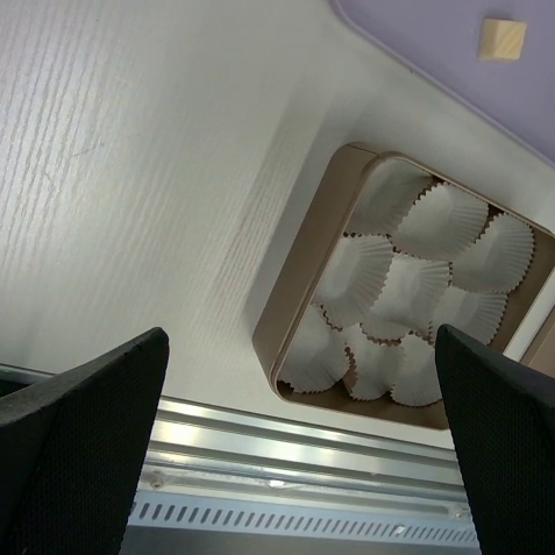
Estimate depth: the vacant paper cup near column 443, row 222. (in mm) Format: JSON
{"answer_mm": 358}
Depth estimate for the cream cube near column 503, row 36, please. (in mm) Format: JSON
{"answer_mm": 311}
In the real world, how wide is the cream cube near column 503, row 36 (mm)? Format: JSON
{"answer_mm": 28}
